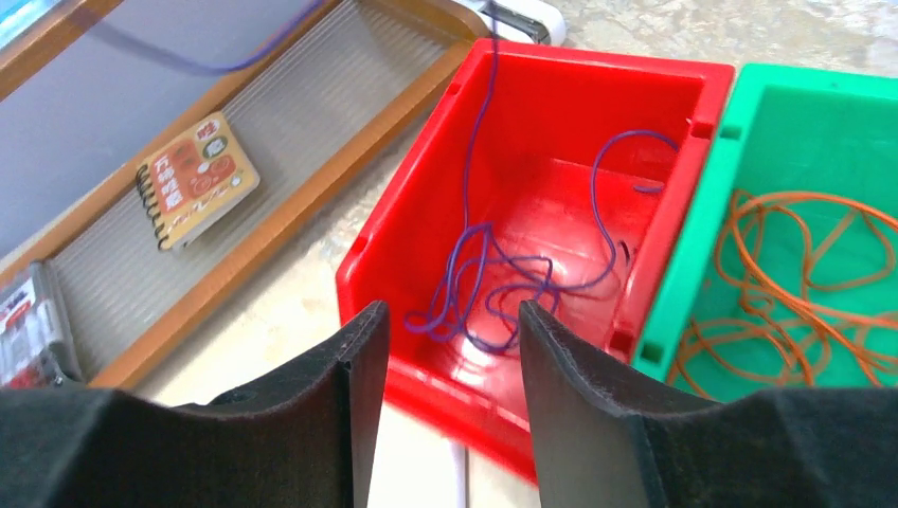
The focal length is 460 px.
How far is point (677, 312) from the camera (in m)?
0.15
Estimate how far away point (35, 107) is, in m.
0.40
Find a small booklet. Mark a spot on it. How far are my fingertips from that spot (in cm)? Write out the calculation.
Where the fingertips would meet: at (452, 308), depth: about 15.0 cm
Small booklet: at (197, 177), depth: about 33.5 cm
Forward = object depth - fingertip depth = 33.5 - 15.0 = 18.5 cm
Right of the fingertips: about -18.9 cm
Down from the fingertips: about -7.7 cm
Distance = sqrt(forward^2 + right^2 + down^2) = sqrt(18.5^2 + (-18.9)^2 + (-7.7)^2) = 27.5 cm
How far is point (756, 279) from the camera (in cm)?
21.0
